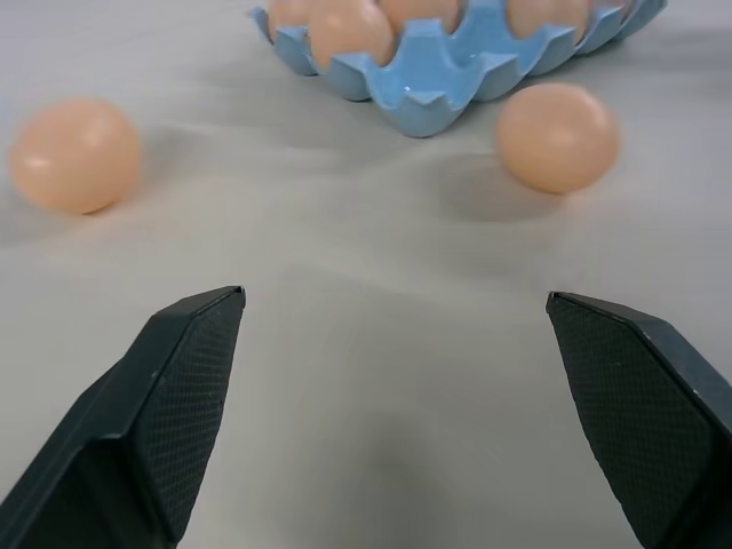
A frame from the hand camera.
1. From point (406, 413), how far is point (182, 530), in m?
0.061 meters
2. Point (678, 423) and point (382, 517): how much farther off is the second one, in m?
0.037 meters
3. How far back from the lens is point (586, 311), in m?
0.088 meters
